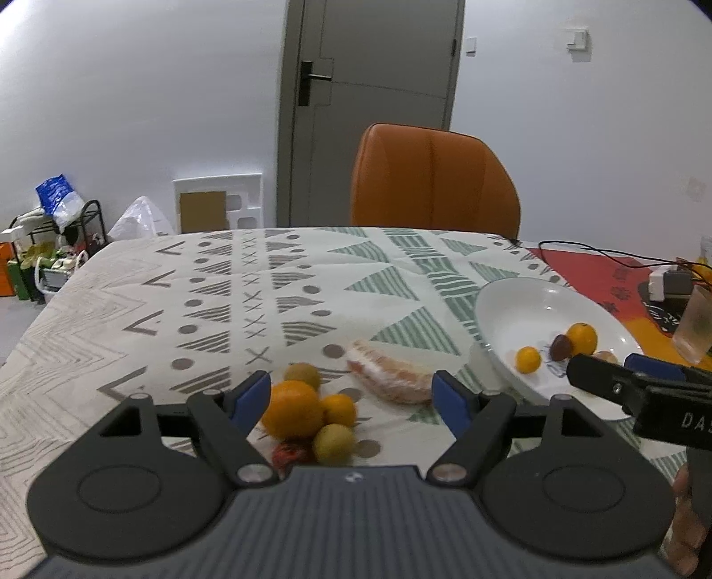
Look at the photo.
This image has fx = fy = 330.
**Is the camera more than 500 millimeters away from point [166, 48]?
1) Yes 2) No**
1)

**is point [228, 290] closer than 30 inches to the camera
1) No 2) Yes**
2)

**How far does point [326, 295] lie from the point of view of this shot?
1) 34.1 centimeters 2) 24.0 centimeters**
1)

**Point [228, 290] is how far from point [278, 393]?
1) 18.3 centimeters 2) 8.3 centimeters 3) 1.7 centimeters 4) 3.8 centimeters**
1)

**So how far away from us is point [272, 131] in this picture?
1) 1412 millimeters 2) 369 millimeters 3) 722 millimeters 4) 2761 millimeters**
1)

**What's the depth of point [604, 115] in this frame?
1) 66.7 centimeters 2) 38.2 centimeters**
1)

